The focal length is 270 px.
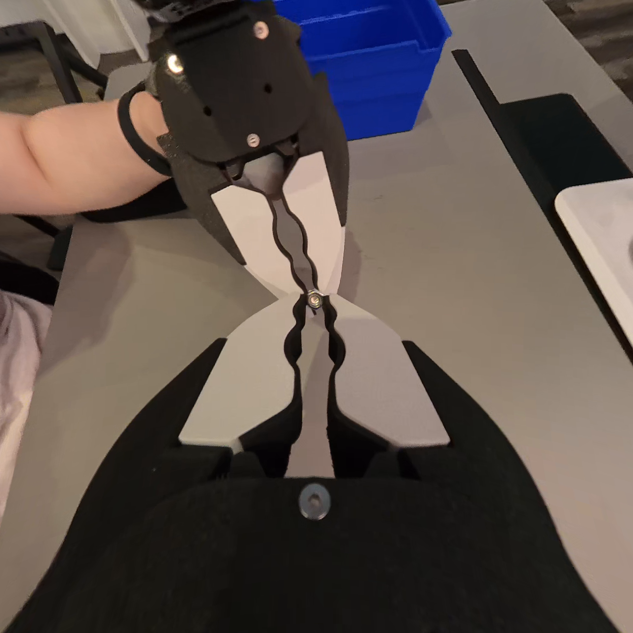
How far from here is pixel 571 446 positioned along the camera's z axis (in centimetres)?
22.0

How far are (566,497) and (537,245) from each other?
238 millimetres

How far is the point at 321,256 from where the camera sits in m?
0.159

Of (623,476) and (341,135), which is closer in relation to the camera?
(341,135)

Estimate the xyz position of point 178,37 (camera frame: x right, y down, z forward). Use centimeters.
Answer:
(-5.9, -12.0, 11.4)

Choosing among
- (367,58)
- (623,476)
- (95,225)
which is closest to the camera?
(623,476)

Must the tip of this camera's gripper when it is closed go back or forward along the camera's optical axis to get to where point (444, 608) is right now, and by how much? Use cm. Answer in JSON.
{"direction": "back", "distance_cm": 10.5}

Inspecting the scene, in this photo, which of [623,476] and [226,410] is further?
[623,476]

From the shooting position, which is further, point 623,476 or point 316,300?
point 623,476

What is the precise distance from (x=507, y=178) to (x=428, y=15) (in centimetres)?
20.0

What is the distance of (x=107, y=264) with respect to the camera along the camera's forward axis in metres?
0.326

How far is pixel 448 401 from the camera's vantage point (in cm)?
7.3

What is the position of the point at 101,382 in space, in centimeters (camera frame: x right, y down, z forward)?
(-22.2, 6.8, 27.3)

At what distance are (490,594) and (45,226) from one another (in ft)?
3.298

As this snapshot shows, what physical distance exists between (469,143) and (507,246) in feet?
0.527

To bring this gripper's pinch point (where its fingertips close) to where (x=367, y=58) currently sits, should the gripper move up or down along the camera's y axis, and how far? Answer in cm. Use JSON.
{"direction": "up", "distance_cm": 25.4}

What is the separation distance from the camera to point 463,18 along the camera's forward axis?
1.468 feet

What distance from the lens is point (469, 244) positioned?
11.65 inches

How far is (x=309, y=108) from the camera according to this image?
0.129 meters

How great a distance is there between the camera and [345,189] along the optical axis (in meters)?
0.147

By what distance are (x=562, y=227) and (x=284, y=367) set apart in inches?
14.68

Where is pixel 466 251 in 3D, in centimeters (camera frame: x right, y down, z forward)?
(16.5, -7.2, 29.3)

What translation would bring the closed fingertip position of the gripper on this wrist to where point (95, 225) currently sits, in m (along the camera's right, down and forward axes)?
(-0.291, -0.110, 0.207)

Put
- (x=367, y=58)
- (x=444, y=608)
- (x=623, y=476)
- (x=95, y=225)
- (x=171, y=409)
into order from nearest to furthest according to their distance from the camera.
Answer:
1. (x=444, y=608)
2. (x=171, y=409)
3. (x=623, y=476)
4. (x=367, y=58)
5. (x=95, y=225)

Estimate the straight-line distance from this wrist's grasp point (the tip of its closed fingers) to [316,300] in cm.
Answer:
1.0

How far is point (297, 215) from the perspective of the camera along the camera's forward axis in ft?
0.490

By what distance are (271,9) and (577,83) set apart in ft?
1.634
